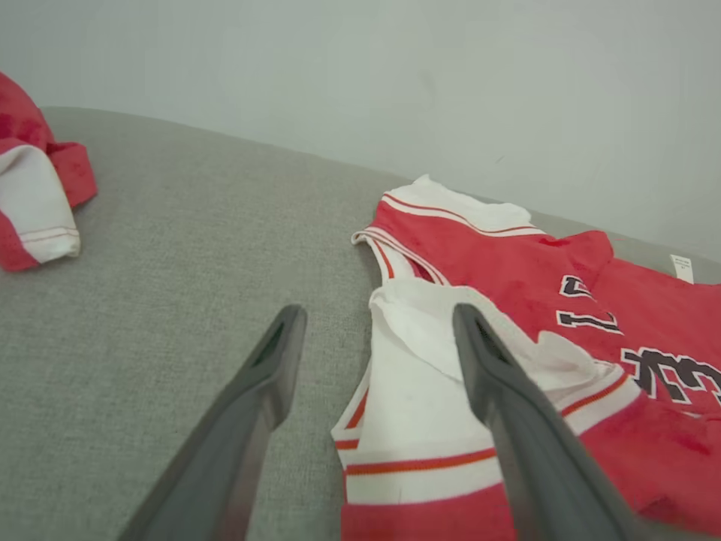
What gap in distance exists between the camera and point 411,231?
0.270 m

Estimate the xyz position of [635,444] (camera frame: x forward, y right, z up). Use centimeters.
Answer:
(17.4, 13.2, -8.4)

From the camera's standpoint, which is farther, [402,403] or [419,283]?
[419,283]

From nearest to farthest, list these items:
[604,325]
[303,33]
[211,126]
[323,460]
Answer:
[323,460] → [604,325] → [303,33] → [211,126]

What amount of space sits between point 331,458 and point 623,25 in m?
0.668

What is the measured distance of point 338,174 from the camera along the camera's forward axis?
1.139 ft

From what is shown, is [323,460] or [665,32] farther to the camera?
[665,32]

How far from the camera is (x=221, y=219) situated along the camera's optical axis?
24.0 cm

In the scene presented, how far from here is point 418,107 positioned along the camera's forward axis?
1.827ft

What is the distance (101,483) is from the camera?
121mm

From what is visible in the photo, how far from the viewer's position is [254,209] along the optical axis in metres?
0.258

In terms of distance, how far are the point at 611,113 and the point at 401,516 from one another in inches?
26.72

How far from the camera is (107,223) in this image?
0.211 meters

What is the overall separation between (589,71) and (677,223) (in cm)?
39.9

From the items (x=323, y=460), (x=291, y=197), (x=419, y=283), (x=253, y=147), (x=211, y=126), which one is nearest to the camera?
(x=323, y=460)

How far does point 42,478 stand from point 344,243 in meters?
0.181

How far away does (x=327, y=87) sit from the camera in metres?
0.534

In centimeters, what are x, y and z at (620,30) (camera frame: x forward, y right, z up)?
(49.8, 37.1, 34.2)

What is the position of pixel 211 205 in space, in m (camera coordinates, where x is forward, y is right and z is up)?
(0.249, -0.100, 0.043)

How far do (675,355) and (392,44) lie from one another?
1.583 feet

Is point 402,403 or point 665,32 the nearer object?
point 402,403

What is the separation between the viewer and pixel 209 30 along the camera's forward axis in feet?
1.585

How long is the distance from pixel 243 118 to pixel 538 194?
0.515 meters
